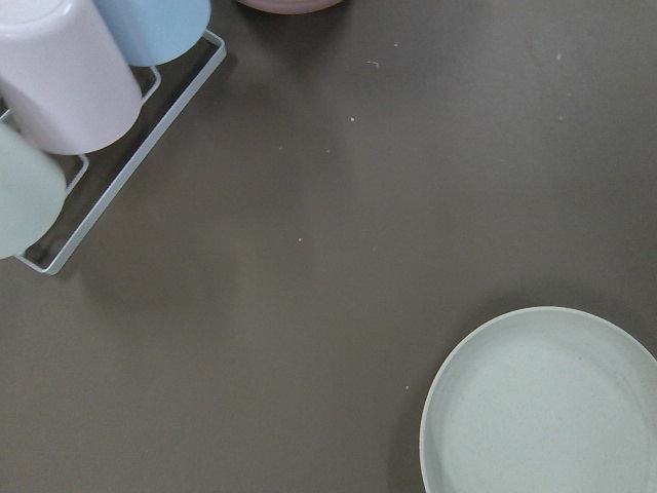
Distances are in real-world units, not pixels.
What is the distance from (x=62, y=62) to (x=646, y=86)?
1.505ft

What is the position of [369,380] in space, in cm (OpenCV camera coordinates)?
(3.0, 9.9, 36.1)

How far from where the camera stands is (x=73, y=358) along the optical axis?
35.1 cm

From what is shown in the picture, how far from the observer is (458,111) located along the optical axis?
1.341 ft

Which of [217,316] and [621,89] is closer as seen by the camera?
[217,316]

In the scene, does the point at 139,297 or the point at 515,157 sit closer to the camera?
the point at 139,297

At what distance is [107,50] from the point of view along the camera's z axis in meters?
0.269

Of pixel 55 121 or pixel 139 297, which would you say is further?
pixel 139 297

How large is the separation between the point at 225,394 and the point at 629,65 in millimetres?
447

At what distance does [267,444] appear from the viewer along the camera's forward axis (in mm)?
348

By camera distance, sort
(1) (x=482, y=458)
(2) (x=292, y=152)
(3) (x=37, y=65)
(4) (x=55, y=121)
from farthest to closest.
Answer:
(2) (x=292, y=152), (1) (x=482, y=458), (4) (x=55, y=121), (3) (x=37, y=65)

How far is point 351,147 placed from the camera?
1.302ft

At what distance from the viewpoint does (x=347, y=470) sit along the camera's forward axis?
1.141 feet

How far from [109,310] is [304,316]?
0.147 meters

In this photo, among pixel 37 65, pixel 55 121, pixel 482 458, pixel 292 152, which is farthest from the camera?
pixel 292 152

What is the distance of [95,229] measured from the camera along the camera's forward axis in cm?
37.1

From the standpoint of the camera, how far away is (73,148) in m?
0.287

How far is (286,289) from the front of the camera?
0.371 m

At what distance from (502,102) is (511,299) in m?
0.170

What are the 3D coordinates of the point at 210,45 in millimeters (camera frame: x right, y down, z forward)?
(-100, -172, 403)

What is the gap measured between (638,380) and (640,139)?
20.5 centimetres

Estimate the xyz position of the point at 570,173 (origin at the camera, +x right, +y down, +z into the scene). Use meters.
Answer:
(0.204, -0.065, 0.404)

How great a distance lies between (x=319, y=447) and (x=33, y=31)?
0.310 m
